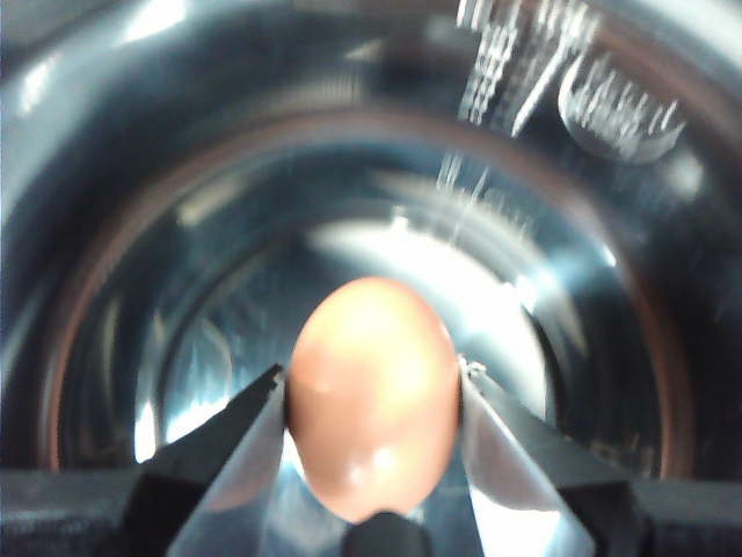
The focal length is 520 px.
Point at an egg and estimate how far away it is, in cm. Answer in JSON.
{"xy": [375, 391], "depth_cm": 10.9}
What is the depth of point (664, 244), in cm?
13.1
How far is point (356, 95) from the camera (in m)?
0.141
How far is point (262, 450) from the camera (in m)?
0.104
